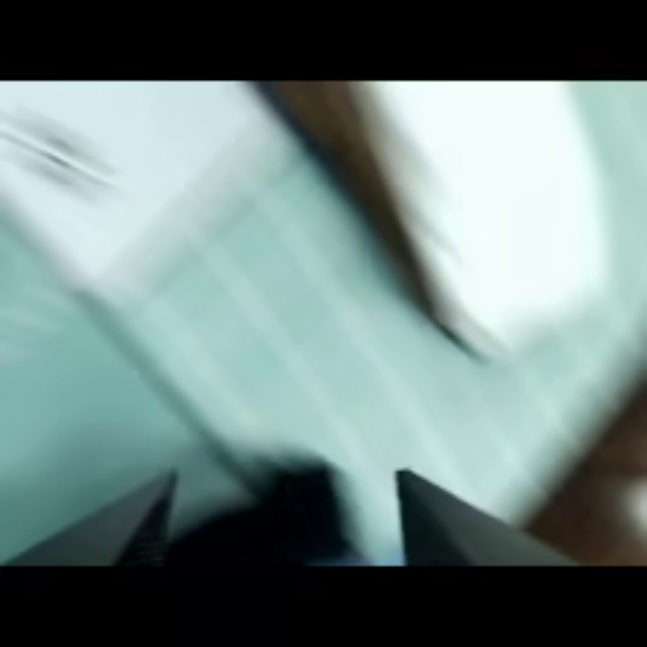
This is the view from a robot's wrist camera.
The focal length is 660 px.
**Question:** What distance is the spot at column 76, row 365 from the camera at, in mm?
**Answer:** 386mm.

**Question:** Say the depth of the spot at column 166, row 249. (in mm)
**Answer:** 405mm.

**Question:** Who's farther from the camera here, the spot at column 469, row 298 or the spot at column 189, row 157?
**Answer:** The spot at column 469, row 298.

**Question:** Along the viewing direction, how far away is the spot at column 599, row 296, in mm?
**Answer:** 555mm.

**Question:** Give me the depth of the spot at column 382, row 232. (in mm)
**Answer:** 465mm.

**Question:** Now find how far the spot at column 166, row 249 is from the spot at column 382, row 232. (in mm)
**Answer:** 156mm.

